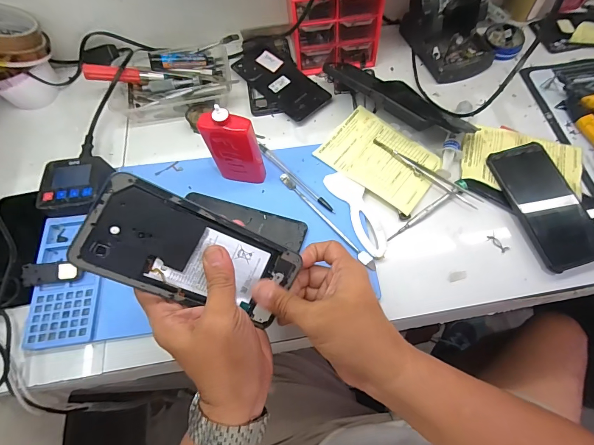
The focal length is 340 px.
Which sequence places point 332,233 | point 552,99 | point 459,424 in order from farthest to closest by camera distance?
point 552,99, point 332,233, point 459,424

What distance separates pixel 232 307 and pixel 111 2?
1.641 ft

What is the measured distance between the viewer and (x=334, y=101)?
0.504 m

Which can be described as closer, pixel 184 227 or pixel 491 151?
pixel 184 227

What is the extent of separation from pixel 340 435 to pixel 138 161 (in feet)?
1.450

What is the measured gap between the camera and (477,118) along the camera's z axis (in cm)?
47.5

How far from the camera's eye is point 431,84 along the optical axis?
50.7 cm

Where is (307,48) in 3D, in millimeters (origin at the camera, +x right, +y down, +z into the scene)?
(17, -259, 502)

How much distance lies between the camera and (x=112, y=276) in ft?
0.866

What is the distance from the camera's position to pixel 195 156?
0.476m

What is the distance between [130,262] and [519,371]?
2.045 feet

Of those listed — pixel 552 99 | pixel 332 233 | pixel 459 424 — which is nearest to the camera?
pixel 459 424

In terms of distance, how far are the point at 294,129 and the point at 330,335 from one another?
324 mm

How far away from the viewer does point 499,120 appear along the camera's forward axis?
472 mm

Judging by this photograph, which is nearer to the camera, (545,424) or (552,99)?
(545,424)

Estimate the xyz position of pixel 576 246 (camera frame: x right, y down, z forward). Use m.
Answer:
(0.325, 0.028, 0.361)

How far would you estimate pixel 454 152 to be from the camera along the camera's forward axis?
1.412 ft

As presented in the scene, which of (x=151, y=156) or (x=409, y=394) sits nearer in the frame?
(x=409, y=394)

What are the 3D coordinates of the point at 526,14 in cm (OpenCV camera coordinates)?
(38.9, -35.3, 53.4)

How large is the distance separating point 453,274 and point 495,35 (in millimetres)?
431

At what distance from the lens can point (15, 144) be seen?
1.749 feet

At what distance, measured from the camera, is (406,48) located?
0.551 m

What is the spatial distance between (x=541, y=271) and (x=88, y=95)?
2.330 feet
